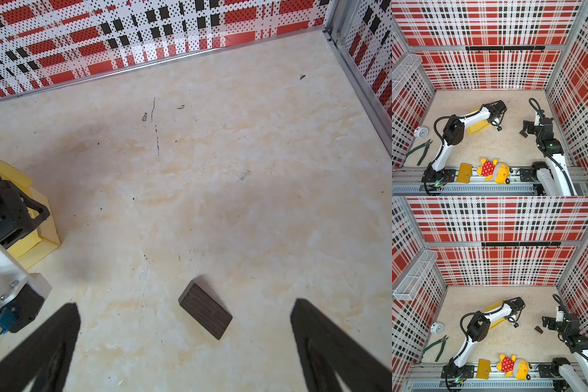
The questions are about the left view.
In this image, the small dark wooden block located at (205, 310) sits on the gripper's right.
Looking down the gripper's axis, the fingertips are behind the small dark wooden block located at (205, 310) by 111 millimetres.
